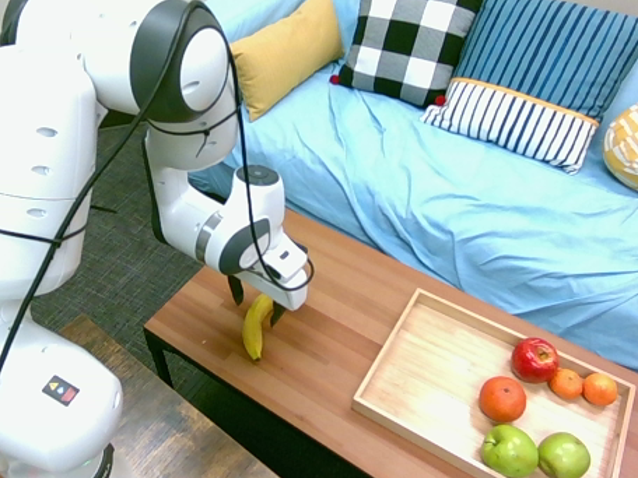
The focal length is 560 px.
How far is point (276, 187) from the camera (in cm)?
87.0
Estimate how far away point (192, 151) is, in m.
0.659
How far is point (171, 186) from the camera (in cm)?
79.7
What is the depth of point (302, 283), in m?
0.981
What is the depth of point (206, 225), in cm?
84.8
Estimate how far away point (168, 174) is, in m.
0.757
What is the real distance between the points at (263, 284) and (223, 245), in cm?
21.0
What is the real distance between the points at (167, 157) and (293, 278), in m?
0.347
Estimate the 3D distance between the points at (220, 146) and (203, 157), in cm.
2.6
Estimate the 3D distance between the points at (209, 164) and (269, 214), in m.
0.224
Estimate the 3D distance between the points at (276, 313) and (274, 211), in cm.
25.4
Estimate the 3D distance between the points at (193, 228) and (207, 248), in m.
0.037
